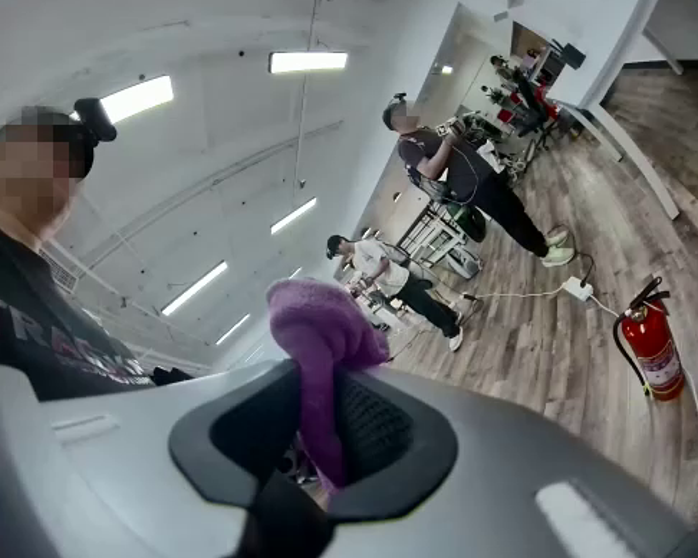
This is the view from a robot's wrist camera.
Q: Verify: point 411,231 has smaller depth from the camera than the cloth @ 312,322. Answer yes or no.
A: no
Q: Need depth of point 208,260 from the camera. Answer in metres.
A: Maybe 3.562 m.
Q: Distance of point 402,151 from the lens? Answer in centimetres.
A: About 134.4 cm from the camera.
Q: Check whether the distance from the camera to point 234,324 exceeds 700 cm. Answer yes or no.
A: no
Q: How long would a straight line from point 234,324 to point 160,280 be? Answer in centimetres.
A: approx 261.7 cm
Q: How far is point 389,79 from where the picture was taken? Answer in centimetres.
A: Somewhere near 264.0 cm.
